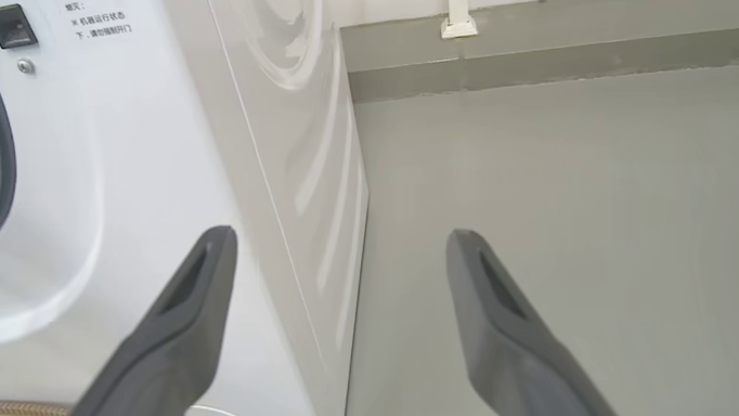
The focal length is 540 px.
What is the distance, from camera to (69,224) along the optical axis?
0.341 meters

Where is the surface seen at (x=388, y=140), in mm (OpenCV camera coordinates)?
(34, -119, 956)

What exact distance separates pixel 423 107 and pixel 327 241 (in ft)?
1.869

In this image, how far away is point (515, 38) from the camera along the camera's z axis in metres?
1.040

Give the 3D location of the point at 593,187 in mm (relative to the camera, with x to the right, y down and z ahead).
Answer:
(315, -29, 785)

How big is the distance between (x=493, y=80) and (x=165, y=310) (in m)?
1.026

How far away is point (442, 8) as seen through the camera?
110.8cm

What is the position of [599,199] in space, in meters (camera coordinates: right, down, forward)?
(0.313, -0.012, 0.761)

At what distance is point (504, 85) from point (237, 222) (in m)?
0.844

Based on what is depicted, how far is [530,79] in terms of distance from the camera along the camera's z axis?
1.034 meters

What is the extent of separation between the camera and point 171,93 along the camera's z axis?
25.7 centimetres

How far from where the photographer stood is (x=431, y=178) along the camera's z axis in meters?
0.855

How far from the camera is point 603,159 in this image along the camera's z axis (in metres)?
0.830

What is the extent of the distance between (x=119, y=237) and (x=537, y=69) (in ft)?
2.904

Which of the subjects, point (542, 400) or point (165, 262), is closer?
point (542, 400)

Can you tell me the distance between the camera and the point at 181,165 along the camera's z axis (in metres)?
0.285

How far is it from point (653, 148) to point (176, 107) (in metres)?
0.775

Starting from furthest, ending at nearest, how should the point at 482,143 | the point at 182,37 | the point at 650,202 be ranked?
the point at 482,143
the point at 650,202
the point at 182,37

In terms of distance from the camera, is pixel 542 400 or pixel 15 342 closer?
pixel 542 400

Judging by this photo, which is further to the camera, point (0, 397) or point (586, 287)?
point (586, 287)

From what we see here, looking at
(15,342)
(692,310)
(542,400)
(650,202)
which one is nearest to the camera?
(542,400)

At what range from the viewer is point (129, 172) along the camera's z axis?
291 millimetres

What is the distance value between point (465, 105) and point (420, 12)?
25.5 cm
